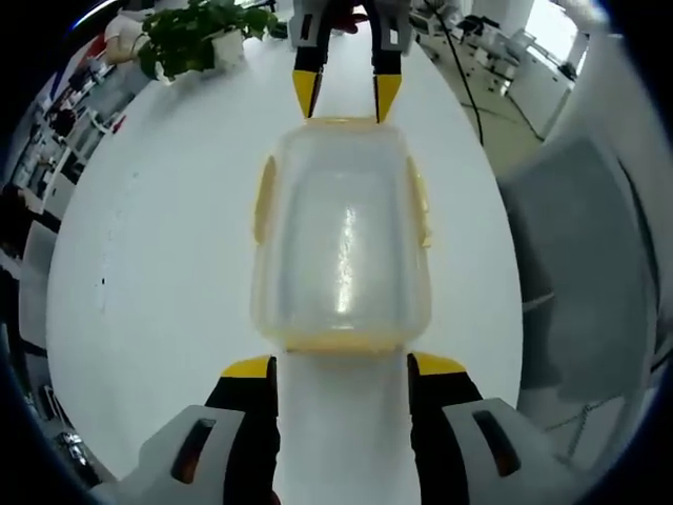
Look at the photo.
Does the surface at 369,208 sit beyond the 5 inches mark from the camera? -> Yes.
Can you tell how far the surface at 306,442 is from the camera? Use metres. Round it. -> Maybe 0.15 metres.
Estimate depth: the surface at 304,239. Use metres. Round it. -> 0.21 metres or so.
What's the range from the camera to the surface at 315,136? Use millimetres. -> Its depth is about 262 millimetres.
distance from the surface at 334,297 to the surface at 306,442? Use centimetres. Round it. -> roughly 15 centimetres
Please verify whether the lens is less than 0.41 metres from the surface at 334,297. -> Yes.
